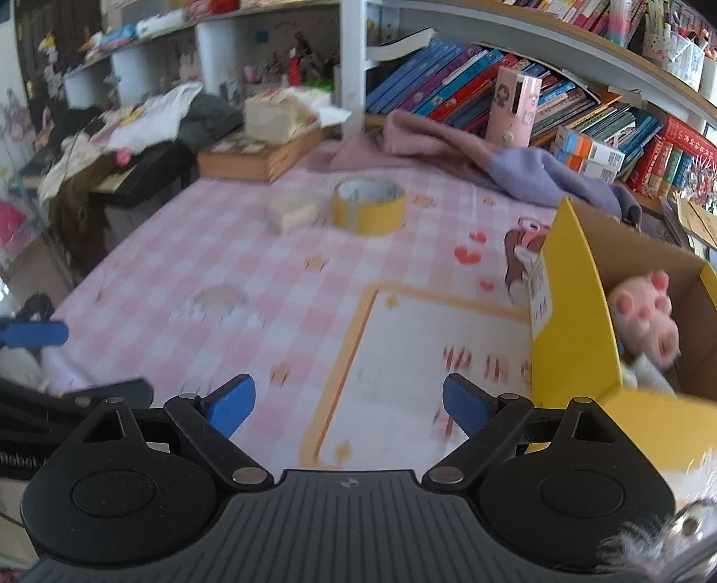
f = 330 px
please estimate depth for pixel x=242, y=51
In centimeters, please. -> 73.4
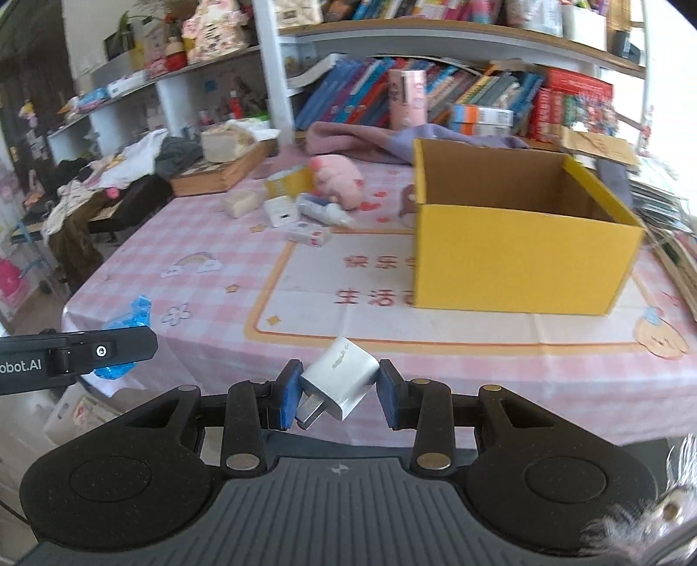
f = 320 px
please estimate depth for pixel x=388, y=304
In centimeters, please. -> 34.0
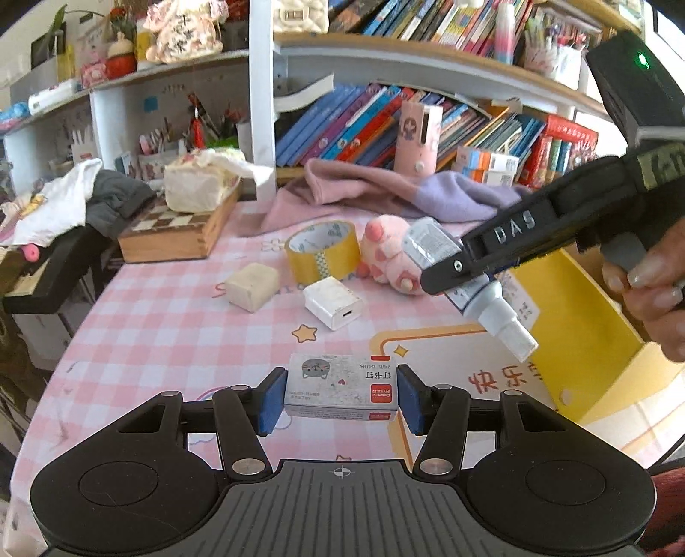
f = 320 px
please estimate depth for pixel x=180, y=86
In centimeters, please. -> 65.6
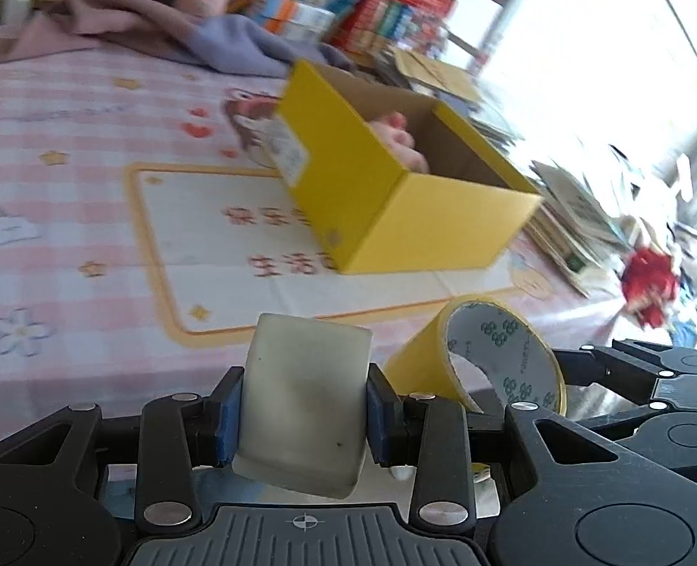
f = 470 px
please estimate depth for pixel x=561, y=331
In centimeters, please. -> 65.4
